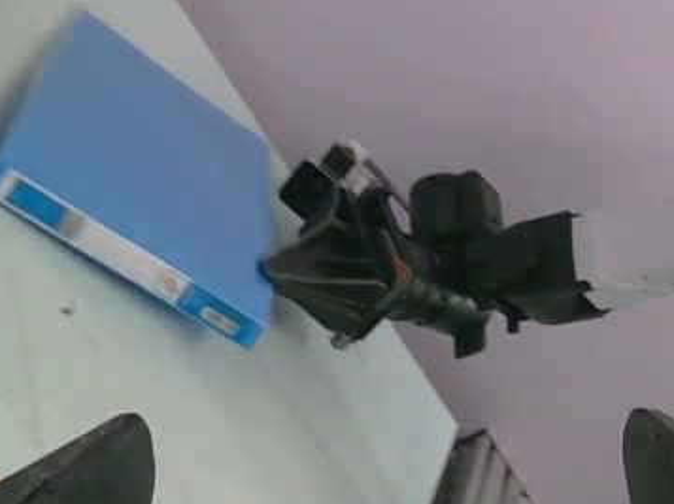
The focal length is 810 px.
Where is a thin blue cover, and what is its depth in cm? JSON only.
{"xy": [121, 140], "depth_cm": 47.0}
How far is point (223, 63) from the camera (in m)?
0.754
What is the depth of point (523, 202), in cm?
73.4
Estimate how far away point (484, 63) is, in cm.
70.6
